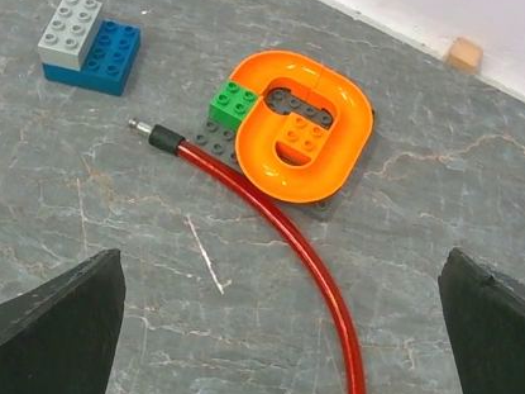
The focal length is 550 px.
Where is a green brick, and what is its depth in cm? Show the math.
Pixel: (233, 101)
Endpoints: (218, 123), (242, 88)
Apparent span = √((242 − 218)² + (123 − 88)²) = 42 px
Actual span ≈ 3.6 cm
Distance from the camera = focal length × actual span ÷ apparent span = 550 × 3.6 ÷ 42 = 47.1 cm
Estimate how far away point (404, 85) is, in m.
0.542
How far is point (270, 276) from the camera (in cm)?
41.5
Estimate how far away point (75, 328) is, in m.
0.112
